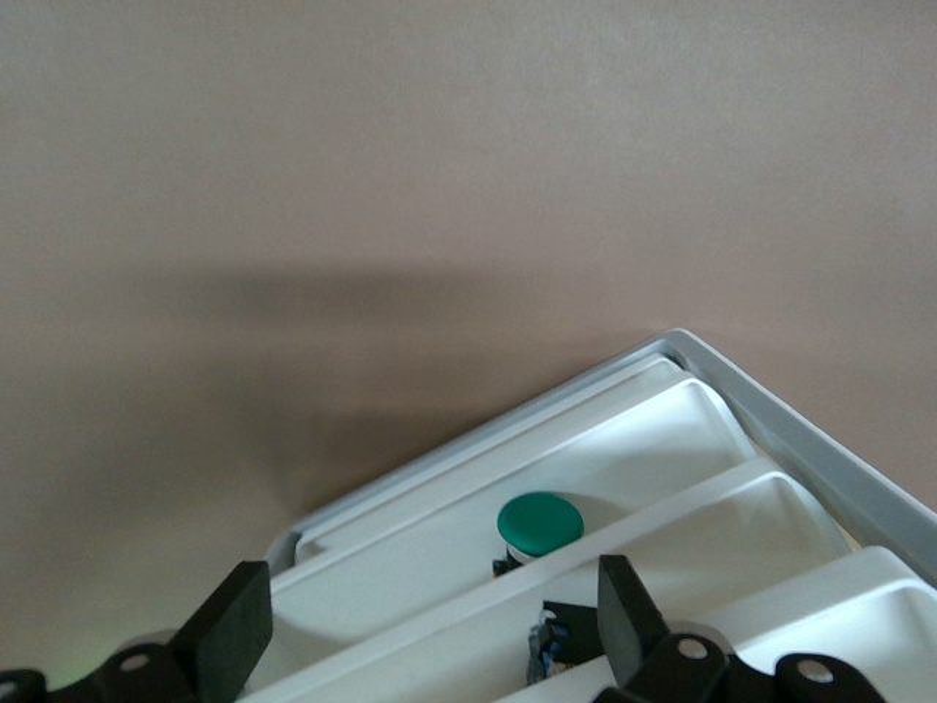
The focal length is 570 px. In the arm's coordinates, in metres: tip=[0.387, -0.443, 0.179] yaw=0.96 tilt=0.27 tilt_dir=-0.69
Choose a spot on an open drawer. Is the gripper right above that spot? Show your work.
Open drawer: at (659, 438)
Spot straight below the gripper: (461, 353)
Offset right in the image: about 0.093 m
Offset up in the image: about -0.009 m
Image right, in the arm's axes = (cos(yaw), sin(yaw)) = (cos(0.96), sin(0.96)) = (0.574, 0.819)
Image up, in the arm's axes = (-sin(yaw), cos(yaw)) = (-0.819, 0.574)
Move = offset right * image right + offset up * image up = 0.093 * (0.574, 0.819) + (-0.009) * (-0.819, 0.574) = (0.061, 0.071) m
Target = tip + move = (0.387, -0.443) + (0.061, 0.071) = (0.448, -0.372) m
Length of the move = sqrt(0.061^2 + 0.071^2) = 0.094 m
Lined up (within 0.02 m)? 0.094 >= 0.02, so no
